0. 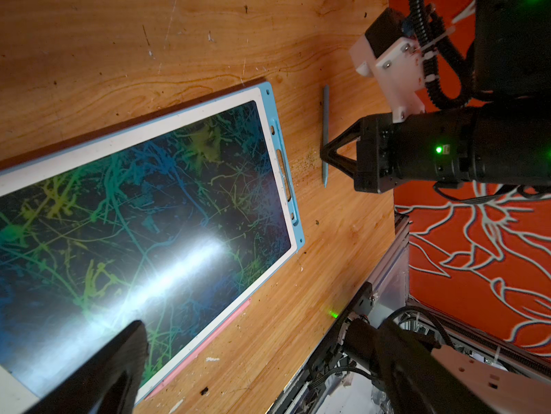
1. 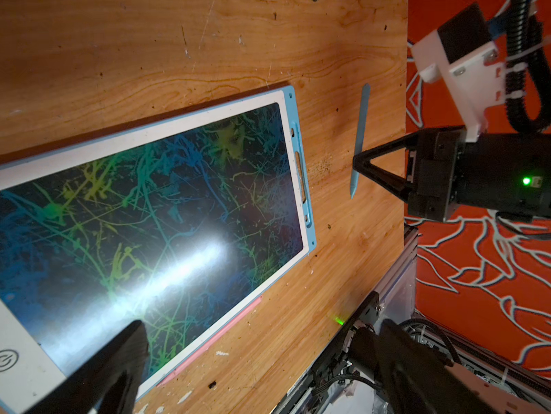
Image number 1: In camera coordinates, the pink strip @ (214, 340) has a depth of 23.2 cm.
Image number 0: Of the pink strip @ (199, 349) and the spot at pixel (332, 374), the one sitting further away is the spot at pixel (332, 374).
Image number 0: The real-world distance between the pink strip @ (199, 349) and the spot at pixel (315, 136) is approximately 25.8 cm.
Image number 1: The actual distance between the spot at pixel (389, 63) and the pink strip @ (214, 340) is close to 42.5 cm.
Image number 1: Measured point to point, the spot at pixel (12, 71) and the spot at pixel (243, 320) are 25.7 cm apart.
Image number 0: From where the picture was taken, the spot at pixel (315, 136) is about 29.5 cm away.
